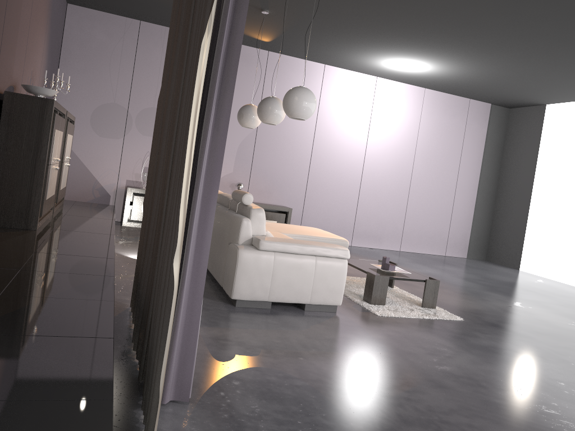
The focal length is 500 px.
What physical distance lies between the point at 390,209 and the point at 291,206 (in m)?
1.89

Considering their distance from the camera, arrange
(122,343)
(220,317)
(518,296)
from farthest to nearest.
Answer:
(518,296)
(220,317)
(122,343)

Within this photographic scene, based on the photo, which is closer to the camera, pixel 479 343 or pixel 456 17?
pixel 479 343

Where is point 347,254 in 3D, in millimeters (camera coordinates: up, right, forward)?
(-513, 482, 4013)

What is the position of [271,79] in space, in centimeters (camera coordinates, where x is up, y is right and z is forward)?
(181, -26, 806)

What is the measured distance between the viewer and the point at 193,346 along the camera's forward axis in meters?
2.12

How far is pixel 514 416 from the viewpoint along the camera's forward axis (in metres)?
2.53

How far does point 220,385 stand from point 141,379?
369 millimetres

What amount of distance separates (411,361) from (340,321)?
76cm

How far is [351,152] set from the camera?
862cm

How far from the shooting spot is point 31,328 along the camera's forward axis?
76.1 inches

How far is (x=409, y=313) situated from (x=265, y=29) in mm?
4368

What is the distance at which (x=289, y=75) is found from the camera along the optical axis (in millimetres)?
8150

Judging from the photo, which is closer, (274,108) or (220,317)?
(220,317)

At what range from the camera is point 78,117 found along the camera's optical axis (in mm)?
7167

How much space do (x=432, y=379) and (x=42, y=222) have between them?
3.45 m

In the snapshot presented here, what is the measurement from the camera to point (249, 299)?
3.78 metres

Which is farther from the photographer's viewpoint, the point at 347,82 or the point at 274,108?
the point at 347,82

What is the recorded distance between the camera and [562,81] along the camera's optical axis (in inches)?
284

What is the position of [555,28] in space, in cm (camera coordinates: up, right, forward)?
(171, 282, 525)

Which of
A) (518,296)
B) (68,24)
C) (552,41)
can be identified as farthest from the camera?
(68,24)

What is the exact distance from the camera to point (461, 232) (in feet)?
31.2

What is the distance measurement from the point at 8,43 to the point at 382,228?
6596mm
